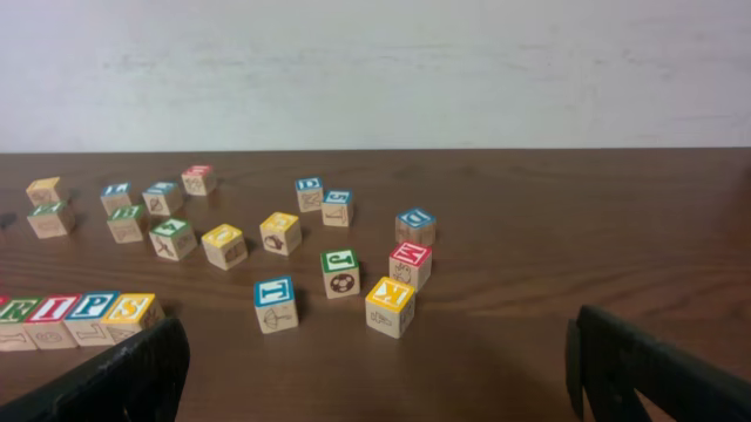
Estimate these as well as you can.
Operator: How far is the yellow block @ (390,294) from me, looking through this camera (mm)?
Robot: 299 millimeters.
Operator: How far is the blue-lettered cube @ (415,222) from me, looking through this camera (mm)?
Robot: 384 millimeters.
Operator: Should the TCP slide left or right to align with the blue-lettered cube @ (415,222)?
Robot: Right.
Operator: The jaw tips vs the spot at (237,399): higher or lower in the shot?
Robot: Higher.
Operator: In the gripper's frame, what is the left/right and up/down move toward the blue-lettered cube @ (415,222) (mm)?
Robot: 43 millimeters to the right and 100 millimeters down.
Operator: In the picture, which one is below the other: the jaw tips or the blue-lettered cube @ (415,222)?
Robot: The jaw tips.
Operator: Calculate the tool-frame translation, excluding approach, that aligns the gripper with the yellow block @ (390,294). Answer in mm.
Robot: 13 millimeters to the right and 114 millimeters down.
